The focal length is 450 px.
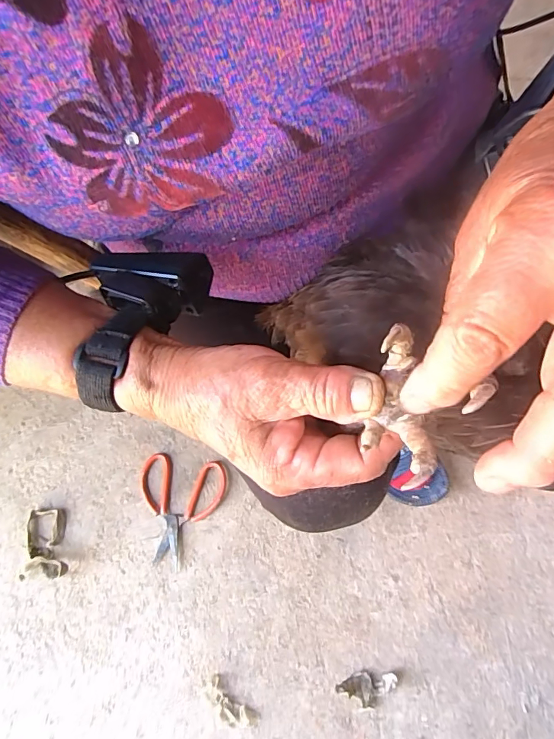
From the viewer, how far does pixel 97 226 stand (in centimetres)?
22.0

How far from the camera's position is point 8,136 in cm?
17.6

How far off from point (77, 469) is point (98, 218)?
2.016ft

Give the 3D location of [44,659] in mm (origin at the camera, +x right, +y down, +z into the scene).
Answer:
(-338, 420, 633)

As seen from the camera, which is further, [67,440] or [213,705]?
[67,440]

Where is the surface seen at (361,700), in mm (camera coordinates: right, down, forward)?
(113, 445, 610)

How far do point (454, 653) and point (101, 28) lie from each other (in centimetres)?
76.5

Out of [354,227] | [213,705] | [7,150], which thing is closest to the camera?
[7,150]

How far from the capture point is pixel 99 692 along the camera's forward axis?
620 millimetres

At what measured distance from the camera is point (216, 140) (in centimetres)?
18.6

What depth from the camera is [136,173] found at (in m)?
0.189

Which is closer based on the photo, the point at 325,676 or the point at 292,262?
the point at 292,262

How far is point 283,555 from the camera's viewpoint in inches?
26.73

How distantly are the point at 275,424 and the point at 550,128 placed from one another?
0.152m

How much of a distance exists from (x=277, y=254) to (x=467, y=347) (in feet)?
0.582

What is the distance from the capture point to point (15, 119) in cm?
17.3

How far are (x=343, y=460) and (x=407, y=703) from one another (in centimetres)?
59.3

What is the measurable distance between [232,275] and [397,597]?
566mm

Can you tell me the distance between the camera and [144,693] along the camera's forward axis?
0.618 meters

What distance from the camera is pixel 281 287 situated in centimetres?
33.0

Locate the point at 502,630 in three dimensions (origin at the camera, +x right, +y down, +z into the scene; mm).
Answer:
(313, 364, 643)

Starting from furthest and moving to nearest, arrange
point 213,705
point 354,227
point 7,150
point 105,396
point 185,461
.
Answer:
point 185,461 > point 213,705 > point 354,227 > point 105,396 > point 7,150

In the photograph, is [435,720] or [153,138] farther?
[435,720]
